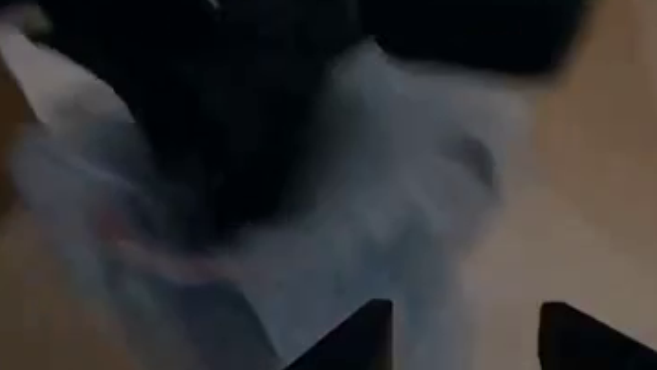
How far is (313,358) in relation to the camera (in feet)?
0.260

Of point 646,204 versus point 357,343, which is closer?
point 357,343

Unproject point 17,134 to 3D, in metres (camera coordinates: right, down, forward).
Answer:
(-0.157, -0.025, 0.327)

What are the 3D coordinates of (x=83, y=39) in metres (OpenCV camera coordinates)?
(-0.055, -0.033, 0.145)

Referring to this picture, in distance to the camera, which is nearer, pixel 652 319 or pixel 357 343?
pixel 357 343

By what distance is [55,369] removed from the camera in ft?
0.850

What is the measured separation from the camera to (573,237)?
278 mm

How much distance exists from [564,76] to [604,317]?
0.182 m

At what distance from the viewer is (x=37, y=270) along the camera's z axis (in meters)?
0.299

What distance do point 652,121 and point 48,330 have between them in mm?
335

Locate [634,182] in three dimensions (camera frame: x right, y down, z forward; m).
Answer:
(0.164, -0.002, 0.300)

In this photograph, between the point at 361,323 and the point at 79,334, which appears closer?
the point at 361,323

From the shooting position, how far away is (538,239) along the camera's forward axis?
0.917 feet

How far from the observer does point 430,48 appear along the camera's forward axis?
108 millimetres

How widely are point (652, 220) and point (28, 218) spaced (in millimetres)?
318

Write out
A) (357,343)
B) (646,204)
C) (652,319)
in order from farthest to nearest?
1. (646,204)
2. (652,319)
3. (357,343)

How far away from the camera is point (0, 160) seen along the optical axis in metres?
0.318

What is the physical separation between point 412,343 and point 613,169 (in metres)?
0.155

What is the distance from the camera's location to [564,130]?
0.333 metres

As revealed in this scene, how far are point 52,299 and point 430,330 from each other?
0.567 ft

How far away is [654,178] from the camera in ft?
0.986

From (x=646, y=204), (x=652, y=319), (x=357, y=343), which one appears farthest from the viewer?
(x=646, y=204)

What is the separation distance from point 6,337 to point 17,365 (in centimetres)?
1.7
